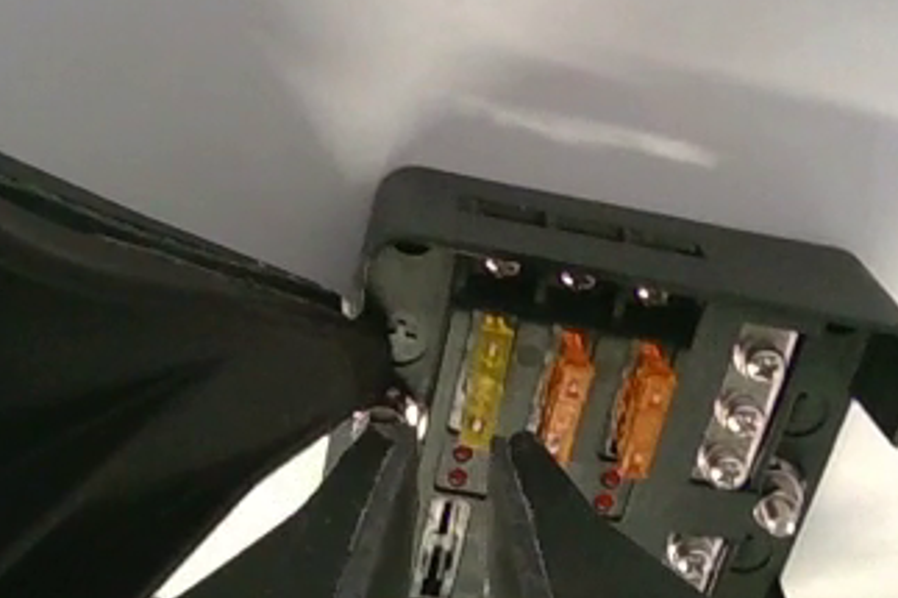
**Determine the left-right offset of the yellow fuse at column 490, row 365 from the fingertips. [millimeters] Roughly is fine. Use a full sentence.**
The left-right offset of the yellow fuse at column 490, row 365 with respect to the end effector is 9 millimeters right.

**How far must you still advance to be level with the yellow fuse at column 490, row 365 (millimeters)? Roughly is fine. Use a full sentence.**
The fingertips would draw even with the yellow fuse at column 490, row 365 after a forward move of 19 millimeters.

